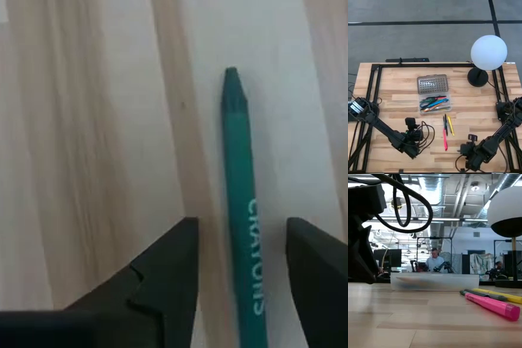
* **point (231,136) depth (from camera) (centimetres):** 10.7
* **depth difference (point (338,73) farther than point (150,253)) (centimetres):** 2.5
* **camera-to-green crayon at (243,224) distance (centimetres):** 10.7
* **est. distance the green crayon at (243,224) to point (150,253) (centimetres):** 3.5
